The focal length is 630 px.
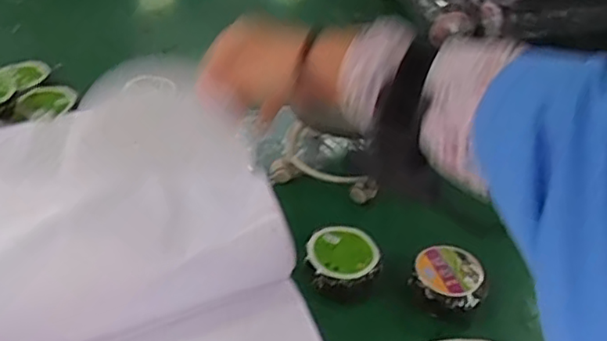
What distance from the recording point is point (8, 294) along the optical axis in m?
0.453

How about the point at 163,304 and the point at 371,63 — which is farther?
the point at 163,304

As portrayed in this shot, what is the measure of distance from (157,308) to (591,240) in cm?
32.8

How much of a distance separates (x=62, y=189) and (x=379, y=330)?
1037 millimetres

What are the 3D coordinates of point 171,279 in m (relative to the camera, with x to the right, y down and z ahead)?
(-0.105, 0.087, 0.500)

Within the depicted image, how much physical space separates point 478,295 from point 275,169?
65.2cm

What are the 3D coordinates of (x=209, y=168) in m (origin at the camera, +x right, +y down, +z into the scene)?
(-0.077, -0.002, 0.517)

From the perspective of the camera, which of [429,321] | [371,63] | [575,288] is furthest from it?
[429,321]

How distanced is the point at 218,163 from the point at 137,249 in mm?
94

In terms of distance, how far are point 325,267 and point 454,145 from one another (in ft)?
3.497

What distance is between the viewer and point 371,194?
5.302 feet

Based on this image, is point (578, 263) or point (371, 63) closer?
point (578, 263)

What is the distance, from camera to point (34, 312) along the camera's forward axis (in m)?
0.456

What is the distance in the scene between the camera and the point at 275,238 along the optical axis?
0.526 meters

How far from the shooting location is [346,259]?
1.451m

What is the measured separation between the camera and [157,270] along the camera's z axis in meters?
0.500

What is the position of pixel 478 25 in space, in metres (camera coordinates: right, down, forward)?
(0.720, -0.597, 2.592)

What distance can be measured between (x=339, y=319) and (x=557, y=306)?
45.72 inches

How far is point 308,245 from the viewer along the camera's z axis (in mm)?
1455

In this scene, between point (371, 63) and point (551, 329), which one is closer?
point (551, 329)

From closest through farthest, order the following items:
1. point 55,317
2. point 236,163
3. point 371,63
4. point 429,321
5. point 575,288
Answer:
point 575,288, point 371,63, point 55,317, point 236,163, point 429,321

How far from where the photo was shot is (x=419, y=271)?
1.423 m

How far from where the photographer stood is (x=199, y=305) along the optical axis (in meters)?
0.501
